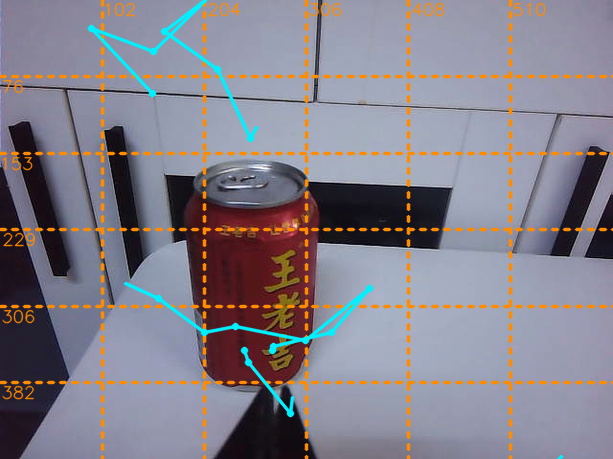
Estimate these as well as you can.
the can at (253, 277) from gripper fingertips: 100 mm
